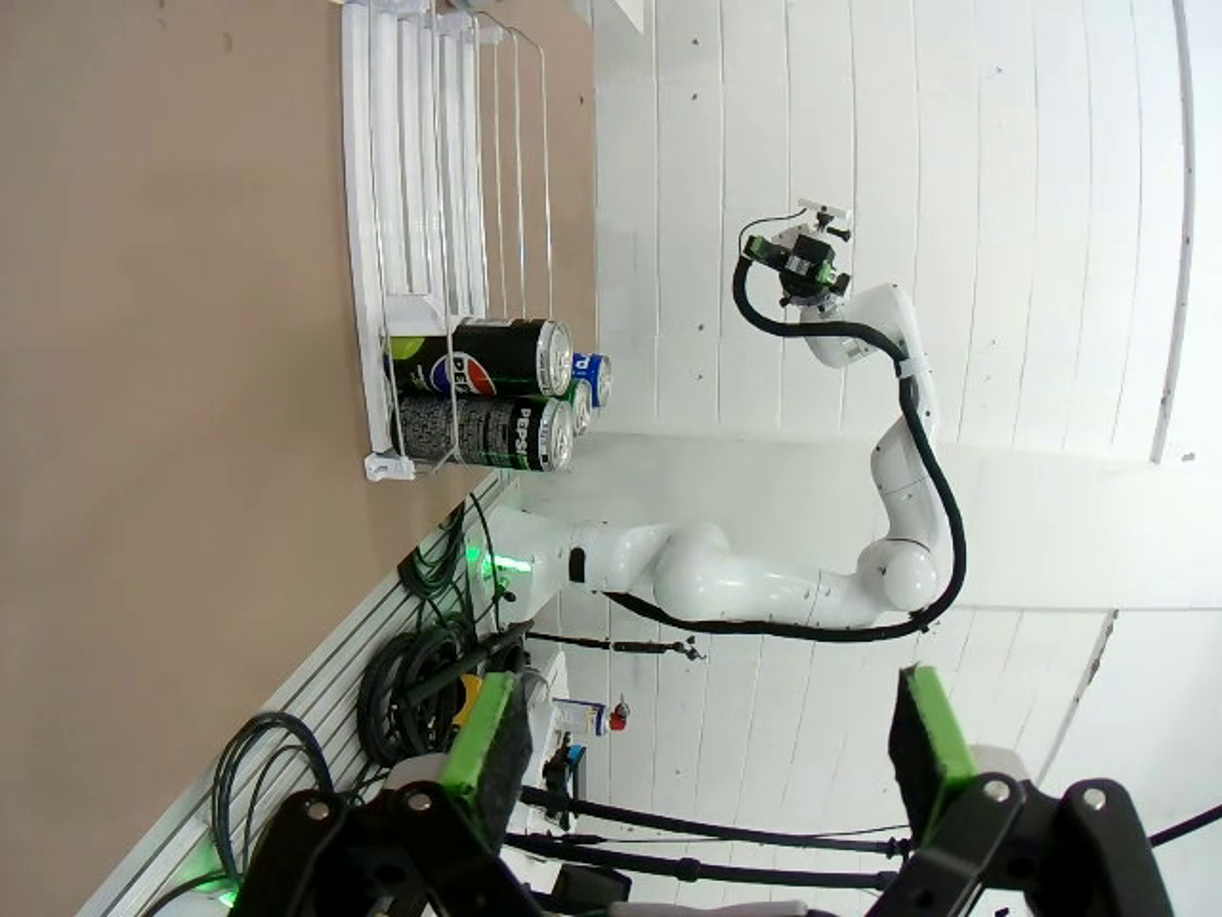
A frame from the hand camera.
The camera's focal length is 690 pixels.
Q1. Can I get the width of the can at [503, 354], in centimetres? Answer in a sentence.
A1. The can at [503, 354] is approximately 5cm in width.

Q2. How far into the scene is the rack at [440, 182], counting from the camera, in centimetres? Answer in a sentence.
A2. In this image, the depth of the rack at [440, 182] is roughly 56cm.

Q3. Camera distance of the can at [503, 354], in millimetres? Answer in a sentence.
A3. From where the picture was taken, the can at [503, 354] is about 474mm away.

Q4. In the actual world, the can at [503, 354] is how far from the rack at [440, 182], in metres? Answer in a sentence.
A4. The estimated distance from the rack at [440, 182] to the can at [503, 354] is 0.21m.

